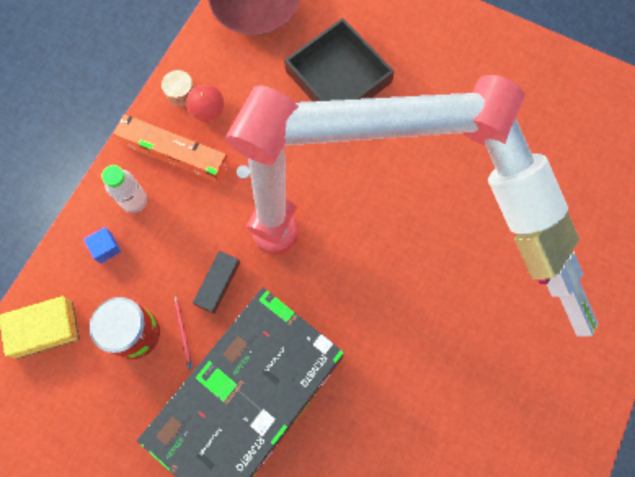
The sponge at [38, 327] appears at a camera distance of 1114mm.
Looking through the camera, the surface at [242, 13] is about 1275mm away.
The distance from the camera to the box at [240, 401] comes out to 1041mm.
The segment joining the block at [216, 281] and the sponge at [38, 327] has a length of 260mm.
